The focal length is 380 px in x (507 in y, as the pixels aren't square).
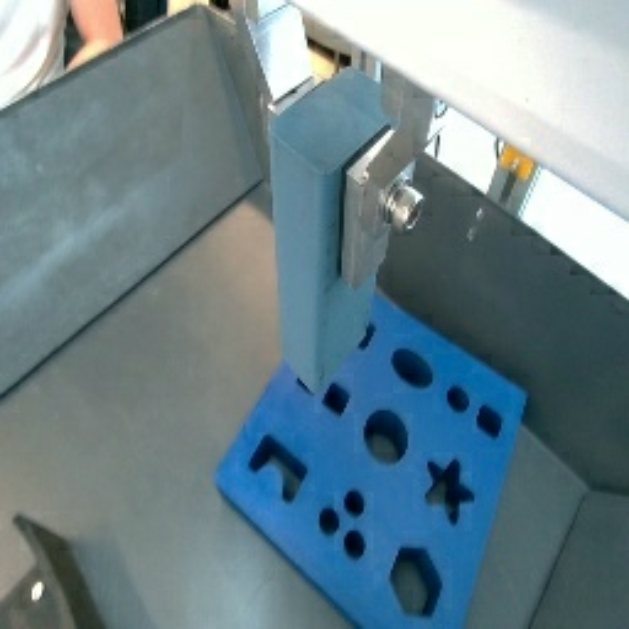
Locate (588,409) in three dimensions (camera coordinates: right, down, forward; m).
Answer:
(0.273, 0.069, 0.369)

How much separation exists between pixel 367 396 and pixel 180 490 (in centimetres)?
20.9

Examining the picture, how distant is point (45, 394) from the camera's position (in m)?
0.451

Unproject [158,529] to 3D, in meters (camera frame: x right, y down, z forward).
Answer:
(-0.151, 0.164, 0.386)

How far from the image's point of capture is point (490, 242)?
384 mm

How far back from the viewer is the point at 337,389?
40.1 cm

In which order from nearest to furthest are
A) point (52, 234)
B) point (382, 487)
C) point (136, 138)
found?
point (382, 487), point (52, 234), point (136, 138)

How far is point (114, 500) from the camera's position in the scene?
0.399 meters

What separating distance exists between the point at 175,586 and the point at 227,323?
0.228m

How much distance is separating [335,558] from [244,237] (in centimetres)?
35.3

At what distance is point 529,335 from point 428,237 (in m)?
0.130

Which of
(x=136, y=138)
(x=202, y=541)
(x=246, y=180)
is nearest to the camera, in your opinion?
(x=202, y=541)

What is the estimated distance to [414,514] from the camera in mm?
342

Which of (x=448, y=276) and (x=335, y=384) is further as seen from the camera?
(x=448, y=276)

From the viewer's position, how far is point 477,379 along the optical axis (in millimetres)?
398

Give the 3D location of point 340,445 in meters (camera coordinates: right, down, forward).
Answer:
(0.032, 0.095, 0.370)

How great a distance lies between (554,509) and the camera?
38.9cm

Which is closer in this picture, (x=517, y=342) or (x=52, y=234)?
(x=517, y=342)

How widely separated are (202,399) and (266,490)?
13.5 centimetres

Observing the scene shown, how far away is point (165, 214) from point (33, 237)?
157 mm

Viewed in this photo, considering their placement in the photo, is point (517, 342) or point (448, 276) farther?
point (448, 276)

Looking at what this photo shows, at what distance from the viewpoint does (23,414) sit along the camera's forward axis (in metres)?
0.441

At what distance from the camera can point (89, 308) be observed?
49.2 centimetres
